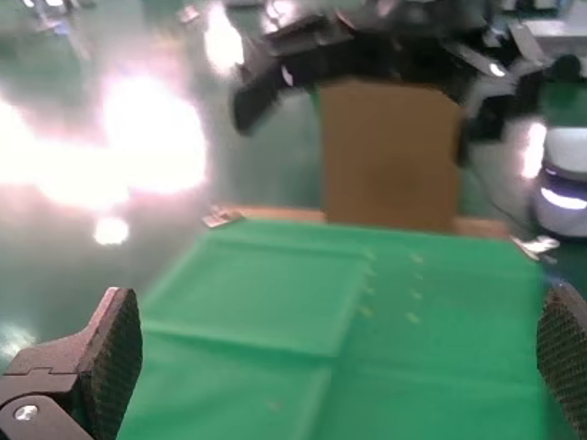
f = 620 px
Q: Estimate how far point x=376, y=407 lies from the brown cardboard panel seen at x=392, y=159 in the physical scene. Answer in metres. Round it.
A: approx. 1.15 metres
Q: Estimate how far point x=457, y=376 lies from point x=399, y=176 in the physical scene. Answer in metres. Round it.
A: approx. 1.10 metres
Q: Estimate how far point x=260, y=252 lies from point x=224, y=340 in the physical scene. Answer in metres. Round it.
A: approx. 0.23 metres
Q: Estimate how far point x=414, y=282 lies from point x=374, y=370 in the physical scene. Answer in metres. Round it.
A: approx. 0.22 metres
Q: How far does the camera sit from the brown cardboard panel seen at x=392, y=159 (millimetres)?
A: approx. 1812 millimetres
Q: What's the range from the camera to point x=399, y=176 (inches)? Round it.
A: approx. 72 inches
